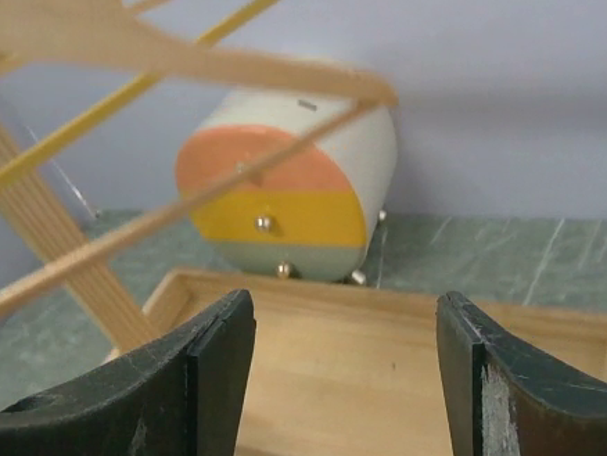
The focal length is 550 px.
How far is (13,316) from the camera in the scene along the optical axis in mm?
867

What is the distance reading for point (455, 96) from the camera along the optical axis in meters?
0.632

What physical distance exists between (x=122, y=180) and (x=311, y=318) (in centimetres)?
46.7

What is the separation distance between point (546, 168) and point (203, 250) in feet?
1.669

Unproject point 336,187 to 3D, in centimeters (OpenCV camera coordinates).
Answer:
(3.5, -4.2, 56.9)

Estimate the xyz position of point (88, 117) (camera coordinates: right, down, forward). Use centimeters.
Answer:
(-15.2, -7.9, 40.7)

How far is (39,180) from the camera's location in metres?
0.538

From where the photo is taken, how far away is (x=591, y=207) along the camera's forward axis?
2.170ft

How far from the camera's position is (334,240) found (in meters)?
0.621

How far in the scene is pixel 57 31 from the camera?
23.9cm

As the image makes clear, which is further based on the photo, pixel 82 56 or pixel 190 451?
pixel 82 56

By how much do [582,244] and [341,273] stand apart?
303 millimetres

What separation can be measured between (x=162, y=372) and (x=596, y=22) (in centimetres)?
57.6

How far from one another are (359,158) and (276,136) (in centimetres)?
9.9

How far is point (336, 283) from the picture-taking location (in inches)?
26.87

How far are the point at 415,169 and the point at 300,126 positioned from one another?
0.225 meters

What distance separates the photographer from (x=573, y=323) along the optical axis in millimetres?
520

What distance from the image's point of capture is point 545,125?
61.2 centimetres

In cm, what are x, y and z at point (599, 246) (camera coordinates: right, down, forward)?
(36.4, 2.2, 63.4)

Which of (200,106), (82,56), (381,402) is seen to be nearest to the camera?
(82,56)

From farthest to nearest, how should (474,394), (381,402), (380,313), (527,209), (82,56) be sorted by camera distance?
1. (527,209)
2. (380,313)
3. (381,402)
4. (82,56)
5. (474,394)

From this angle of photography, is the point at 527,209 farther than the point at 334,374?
Yes

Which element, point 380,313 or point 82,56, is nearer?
point 82,56
